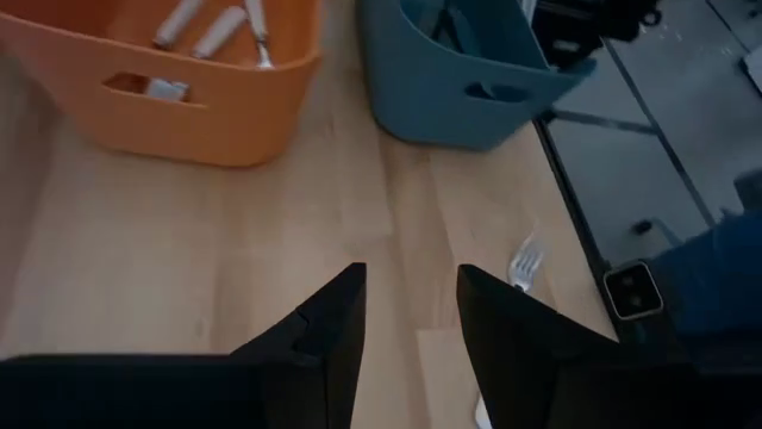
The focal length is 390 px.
> can u tell if the fork at (528, 260) is left or right of gripper
Right.
> 50 cm forward along the gripper axis — would that still leave it short of the fork at (528, 260)?
No.
